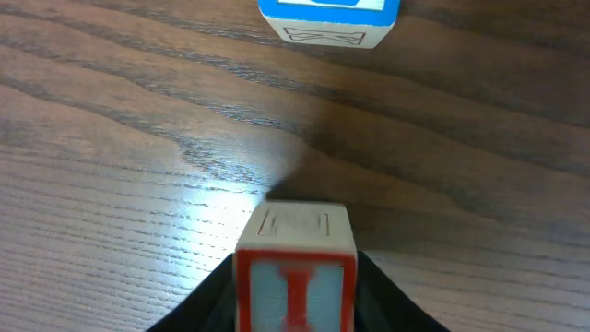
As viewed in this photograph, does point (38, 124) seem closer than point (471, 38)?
No

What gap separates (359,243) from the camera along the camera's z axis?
10.4cm

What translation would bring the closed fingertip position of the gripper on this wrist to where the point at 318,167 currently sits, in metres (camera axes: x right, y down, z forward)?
(0.009, -0.034, 0.006)

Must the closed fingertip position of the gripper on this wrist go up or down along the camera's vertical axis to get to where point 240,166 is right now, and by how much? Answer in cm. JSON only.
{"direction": "up", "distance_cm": 3.4}

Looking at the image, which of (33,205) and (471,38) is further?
(33,205)

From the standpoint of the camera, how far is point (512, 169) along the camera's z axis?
0.303 feet

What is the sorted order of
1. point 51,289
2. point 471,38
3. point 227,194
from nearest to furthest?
point 471,38 < point 227,194 < point 51,289

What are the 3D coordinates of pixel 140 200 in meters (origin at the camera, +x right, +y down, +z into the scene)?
(-0.057, 0.014, 0.112)

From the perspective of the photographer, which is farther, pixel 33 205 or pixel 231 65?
pixel 33 205

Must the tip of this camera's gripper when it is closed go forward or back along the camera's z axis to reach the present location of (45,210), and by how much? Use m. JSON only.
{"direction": "forward", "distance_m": 0.025}

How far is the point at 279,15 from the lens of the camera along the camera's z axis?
0.207 feet

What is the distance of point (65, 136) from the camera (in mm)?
111

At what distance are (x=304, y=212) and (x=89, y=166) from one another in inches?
3.29

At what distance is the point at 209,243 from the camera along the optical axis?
113 millimetres

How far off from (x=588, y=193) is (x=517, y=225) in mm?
22

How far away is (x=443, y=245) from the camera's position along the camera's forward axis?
0.101 meters

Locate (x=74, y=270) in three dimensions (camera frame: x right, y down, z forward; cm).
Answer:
(-9.1, 4.4, 12.4)

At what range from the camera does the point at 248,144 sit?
10.2 cm

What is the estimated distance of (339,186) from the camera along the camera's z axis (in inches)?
3.97

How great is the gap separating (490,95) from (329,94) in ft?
0.158

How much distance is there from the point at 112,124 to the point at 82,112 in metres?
0.012

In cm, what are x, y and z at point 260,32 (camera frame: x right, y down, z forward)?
(-1.0, -4.1, 9.4)

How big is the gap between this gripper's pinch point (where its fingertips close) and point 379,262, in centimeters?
3.3

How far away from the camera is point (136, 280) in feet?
0.397

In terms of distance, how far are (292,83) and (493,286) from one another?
97 mm

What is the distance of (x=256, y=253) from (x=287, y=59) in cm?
5.9

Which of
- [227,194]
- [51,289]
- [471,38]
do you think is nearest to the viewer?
[471,38]
